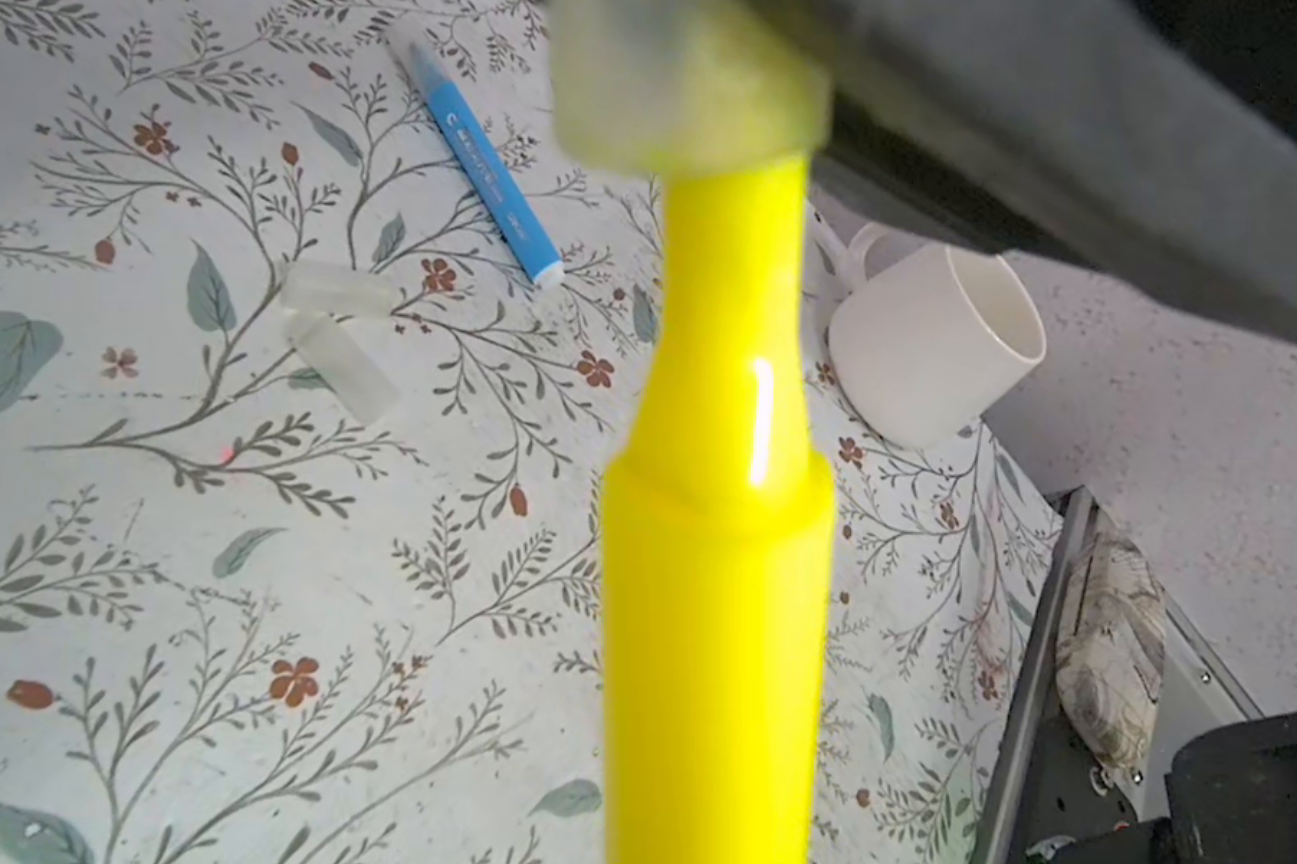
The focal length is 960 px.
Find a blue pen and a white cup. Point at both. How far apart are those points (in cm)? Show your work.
Blue pen: pixel (488, 170), depth ~ 40.3 cm
White cup: pixel (933, 335), depth ~ 49.1 cm
Difference in the image plane ~ 21.3 cm
Depth difference = 49.1 - 40.3 = 8.8 cm
Straight-line distance = sqrt(difference in the image plane**2 + depth difference**2) = sqrt(21.3**2 + 8.8**2) = 23.0 cm
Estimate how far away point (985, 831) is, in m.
0.423
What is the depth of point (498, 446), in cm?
34.8
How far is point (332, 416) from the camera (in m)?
0.311
